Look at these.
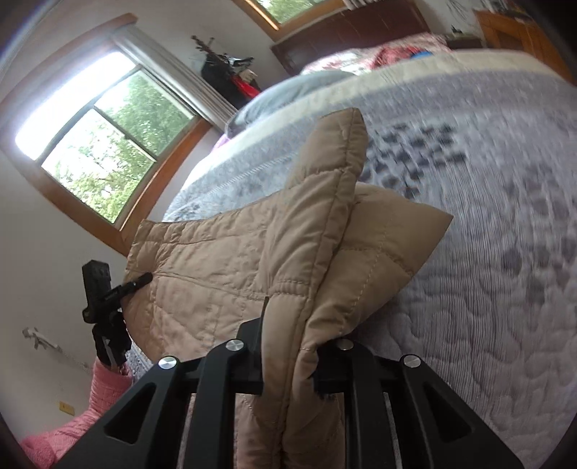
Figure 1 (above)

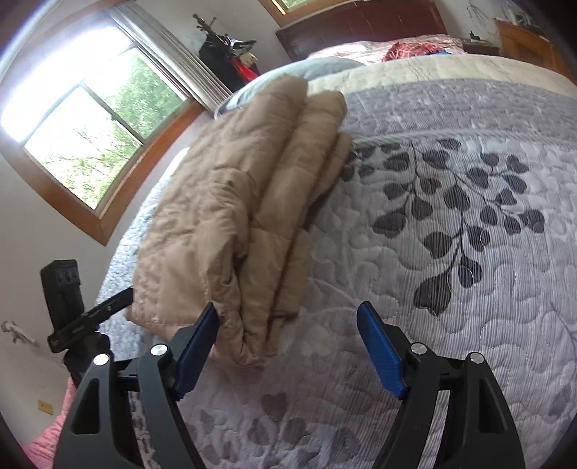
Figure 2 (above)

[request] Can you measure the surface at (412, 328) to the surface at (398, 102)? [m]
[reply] 0.243
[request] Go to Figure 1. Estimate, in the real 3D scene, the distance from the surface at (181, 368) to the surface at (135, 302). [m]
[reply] 0.371
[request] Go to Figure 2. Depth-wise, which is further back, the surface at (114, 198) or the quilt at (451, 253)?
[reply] surface at (114, 198)
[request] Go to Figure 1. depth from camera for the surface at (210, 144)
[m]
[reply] 1.843
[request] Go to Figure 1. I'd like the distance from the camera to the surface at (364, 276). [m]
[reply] 0.091
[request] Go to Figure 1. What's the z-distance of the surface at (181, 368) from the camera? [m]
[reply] 0.066
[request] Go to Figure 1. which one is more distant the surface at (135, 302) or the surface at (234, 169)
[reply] surface at (234, 169)
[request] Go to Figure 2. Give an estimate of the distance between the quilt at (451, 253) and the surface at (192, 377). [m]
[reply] 0.144
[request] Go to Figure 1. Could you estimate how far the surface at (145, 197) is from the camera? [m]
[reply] 1.420
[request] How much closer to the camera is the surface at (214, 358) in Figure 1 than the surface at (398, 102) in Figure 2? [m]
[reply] 0.127
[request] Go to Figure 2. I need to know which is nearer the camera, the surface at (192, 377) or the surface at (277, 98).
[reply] surface at (192, 377)
